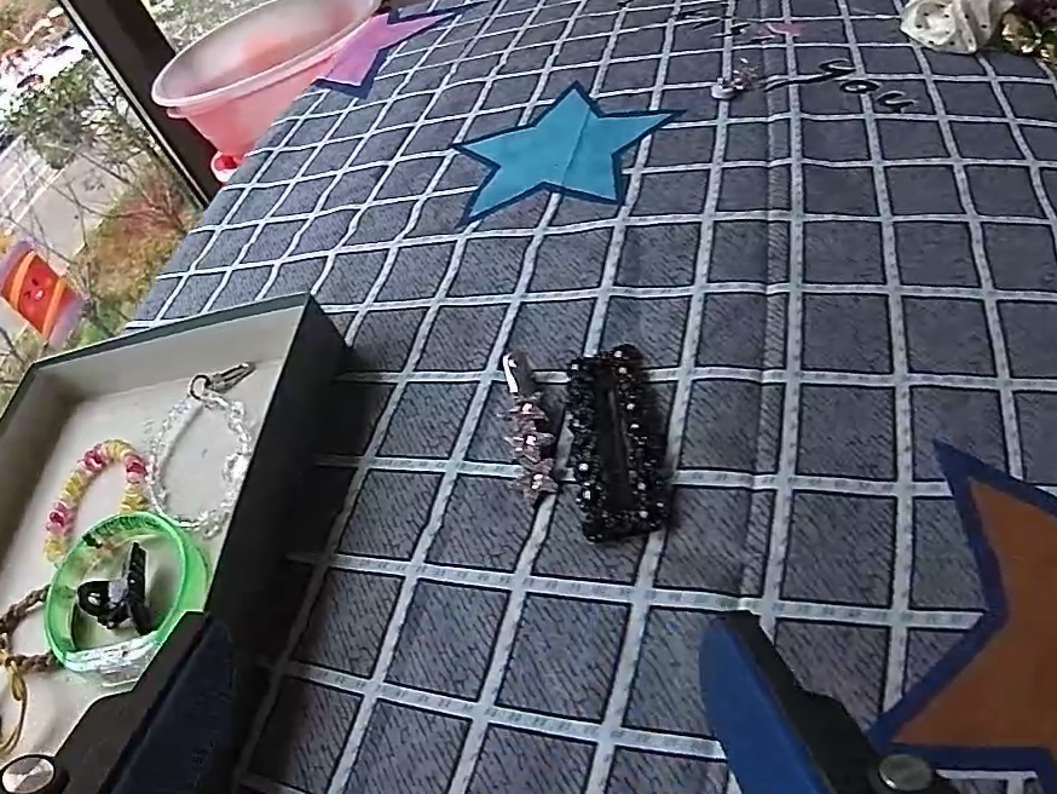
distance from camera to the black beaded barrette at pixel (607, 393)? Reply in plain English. In camera coordinates, the black beaded barrette at pixel (607, 393) has a depth of 0.260 meters.
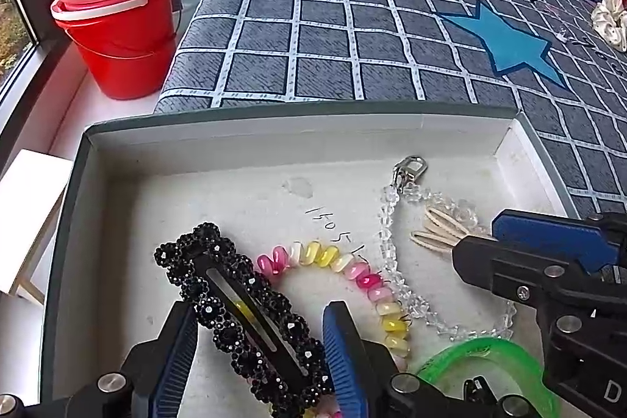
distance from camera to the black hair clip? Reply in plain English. In camera coordinates, the black hair clip has a depth of 0.115 meters.
